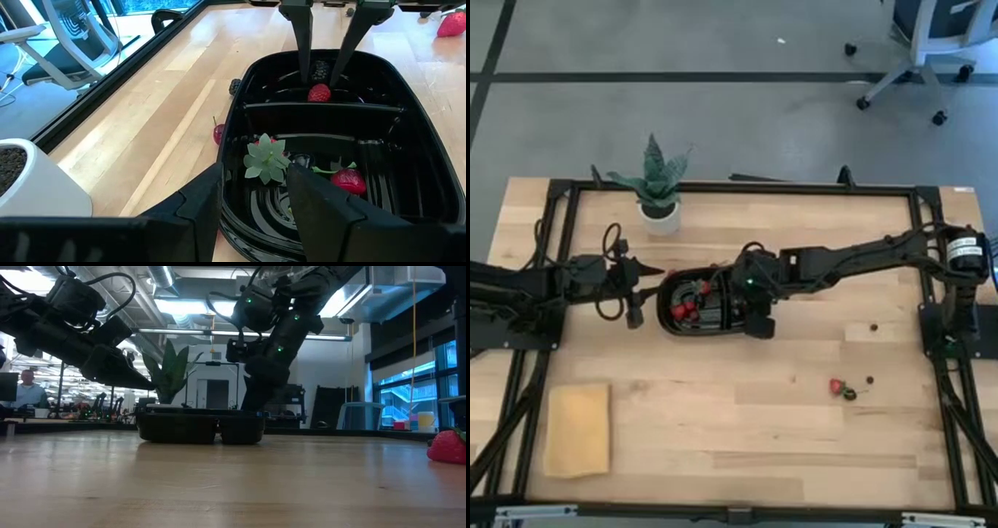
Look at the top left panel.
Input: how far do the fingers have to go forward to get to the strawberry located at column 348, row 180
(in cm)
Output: 6.2
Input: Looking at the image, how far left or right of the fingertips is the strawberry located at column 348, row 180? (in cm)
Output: right: 7.7
